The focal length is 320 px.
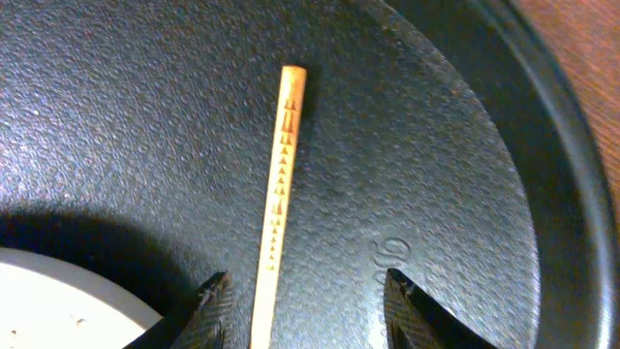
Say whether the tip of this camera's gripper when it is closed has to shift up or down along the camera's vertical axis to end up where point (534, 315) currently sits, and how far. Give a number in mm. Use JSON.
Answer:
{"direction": "down", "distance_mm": 29}

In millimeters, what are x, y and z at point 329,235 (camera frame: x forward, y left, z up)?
(125, -7, -24)

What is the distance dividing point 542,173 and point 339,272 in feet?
0.29

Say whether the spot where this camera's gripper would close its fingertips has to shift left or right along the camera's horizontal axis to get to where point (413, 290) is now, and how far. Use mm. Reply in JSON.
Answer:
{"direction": "right", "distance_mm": 26}

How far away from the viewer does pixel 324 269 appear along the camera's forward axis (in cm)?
12.8

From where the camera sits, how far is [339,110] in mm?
113

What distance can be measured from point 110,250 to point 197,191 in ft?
0.14

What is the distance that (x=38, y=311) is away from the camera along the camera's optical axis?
0.377 ft

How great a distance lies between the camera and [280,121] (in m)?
0.11

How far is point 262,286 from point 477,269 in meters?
0.09

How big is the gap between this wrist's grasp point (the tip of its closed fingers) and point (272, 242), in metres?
0.03

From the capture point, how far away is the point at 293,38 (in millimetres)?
107

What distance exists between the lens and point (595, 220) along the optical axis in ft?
0.40

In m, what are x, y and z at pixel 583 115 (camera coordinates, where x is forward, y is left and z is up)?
(0.120, -0.106, 0.023)

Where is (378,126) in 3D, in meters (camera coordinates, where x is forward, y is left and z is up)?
(0.115, -0.025, 0.018)

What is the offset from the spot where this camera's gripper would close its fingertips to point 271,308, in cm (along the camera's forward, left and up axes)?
(3.1, 1.5, -2.0)

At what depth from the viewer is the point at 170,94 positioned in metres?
0.11

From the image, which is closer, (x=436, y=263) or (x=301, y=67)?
(x=301, y=67)

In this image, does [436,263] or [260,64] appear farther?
[436,263]

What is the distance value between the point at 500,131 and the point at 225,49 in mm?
105

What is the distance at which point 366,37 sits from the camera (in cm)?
10.8

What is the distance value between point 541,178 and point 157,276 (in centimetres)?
15.6

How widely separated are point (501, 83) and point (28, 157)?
17.2 cm

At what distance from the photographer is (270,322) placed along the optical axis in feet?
0.42
